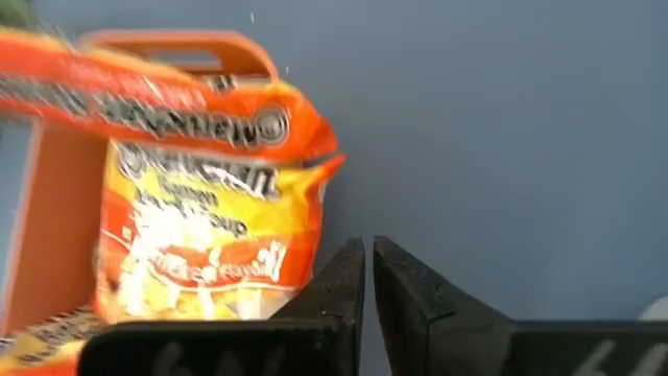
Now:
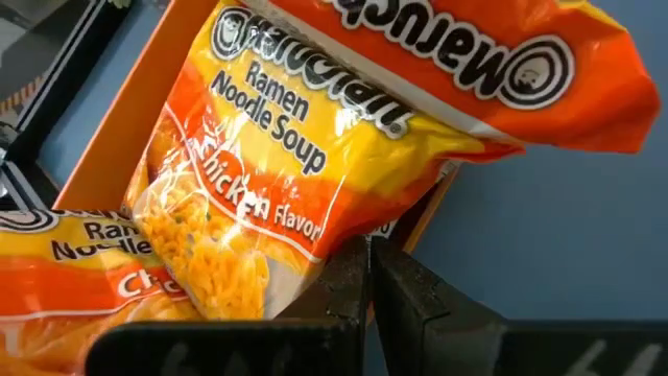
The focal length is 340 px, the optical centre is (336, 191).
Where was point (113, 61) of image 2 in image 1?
out of view
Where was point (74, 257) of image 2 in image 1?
[40, 359]
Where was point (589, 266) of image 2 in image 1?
[399, 211]
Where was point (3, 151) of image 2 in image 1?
out of view
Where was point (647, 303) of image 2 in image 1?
[434, 220]
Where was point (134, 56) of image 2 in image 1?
[12, 174]
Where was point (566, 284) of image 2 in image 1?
[391, 228]
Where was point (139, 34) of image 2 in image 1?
[8, 153]
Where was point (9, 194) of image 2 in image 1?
out of view
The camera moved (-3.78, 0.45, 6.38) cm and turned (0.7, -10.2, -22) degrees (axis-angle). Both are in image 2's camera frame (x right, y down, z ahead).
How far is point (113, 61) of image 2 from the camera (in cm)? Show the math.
Match in image 1: out of view, so can't triangulate
Depth by eye: about 28.9 cm
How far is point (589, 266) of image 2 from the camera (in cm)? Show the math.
Match in image 1: (399, 211)
Lens distortion: small
Corrected for the turn = (399, 211) rotated by (-0.7, 10.2, 22) degrees = (449, 251)
Shift in x = 449 - 589 = -140 px
Pixels from centre = 449 - 336 = 113 px
Depth = (focal length * move right - pixels from centre * move ahead) / shift = (340 * (-3.78) - 113 * 6.38) / (-140) = (-1285.2 - 720.94) / (-140) = -2006.14 / (-140) = 14.3 cm
